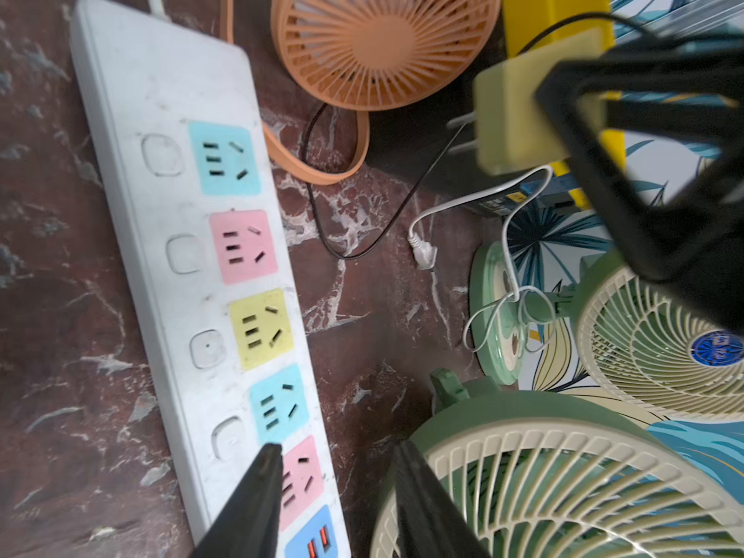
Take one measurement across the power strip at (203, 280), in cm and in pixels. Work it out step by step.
True span ~ 7.9 cm
Edge pixels: (132, 296), (289, 261)
Apparent span = sqrt((289 - 132)**2 + (296 - 261)**2) = 161 px
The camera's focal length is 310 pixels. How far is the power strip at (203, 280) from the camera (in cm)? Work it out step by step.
Distance from the camera = focal length * true span / apparent span = 310 * 7.9 / 161 = 15.2 cm
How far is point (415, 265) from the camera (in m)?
0.353
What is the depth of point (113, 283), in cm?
14.7
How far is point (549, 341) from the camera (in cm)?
62.6
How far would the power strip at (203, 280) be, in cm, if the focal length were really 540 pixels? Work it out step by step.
Distance from the camera = focal length * true span / apparent span = 540 * 7.9 / 161 = 26.5 cm
